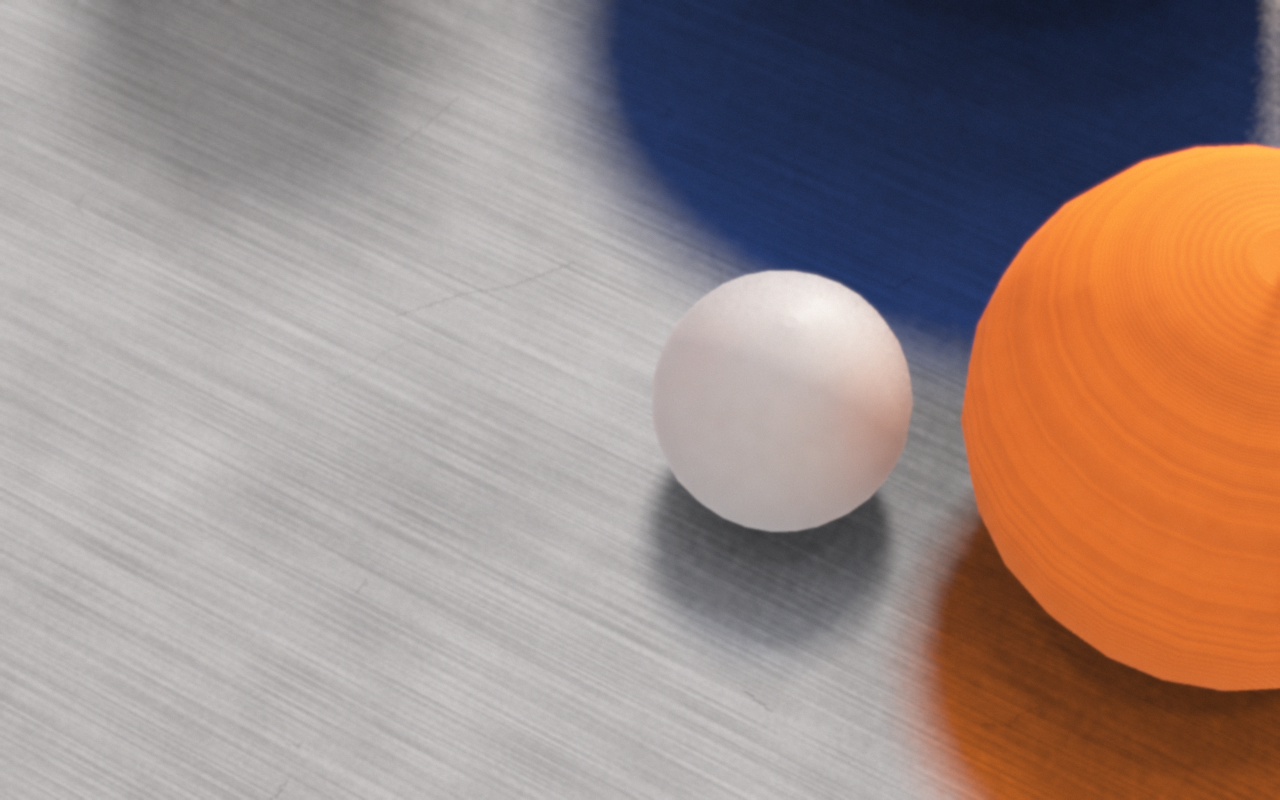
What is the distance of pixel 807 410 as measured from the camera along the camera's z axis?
0.375 meters

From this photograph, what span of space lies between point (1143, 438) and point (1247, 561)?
2.1cm

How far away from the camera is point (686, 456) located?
0.384 m

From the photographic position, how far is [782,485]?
0.379m

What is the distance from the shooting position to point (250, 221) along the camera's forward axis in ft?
1.439

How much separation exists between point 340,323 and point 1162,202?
141 millimetres

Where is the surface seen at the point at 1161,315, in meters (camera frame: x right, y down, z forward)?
(0.069, -0.011, 0.343)

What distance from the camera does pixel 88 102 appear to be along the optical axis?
0.454 meters

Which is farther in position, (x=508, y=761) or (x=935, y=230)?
(x=935, y=230)

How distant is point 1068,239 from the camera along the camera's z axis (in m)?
0.361

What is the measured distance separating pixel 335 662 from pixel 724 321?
0.256 ft

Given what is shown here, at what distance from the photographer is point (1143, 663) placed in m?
0.364

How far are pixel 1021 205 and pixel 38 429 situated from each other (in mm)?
169

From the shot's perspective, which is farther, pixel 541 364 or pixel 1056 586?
pixel 541 364

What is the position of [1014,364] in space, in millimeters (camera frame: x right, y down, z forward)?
(52, -5, 358)

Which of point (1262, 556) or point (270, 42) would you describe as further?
point (270, 42)

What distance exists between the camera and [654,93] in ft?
1.501
